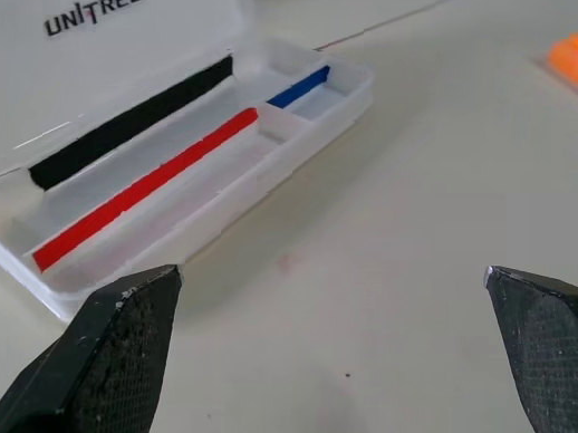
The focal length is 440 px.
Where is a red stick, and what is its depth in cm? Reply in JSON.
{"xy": [142, 190], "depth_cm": 20.4}
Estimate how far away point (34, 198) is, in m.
0.209
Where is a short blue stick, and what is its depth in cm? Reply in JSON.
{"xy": [298, 88], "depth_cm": 25.5}
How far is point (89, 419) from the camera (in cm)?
6.0
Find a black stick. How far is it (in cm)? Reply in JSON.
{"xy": [131, 124], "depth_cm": 22.9}
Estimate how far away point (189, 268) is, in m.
0.183
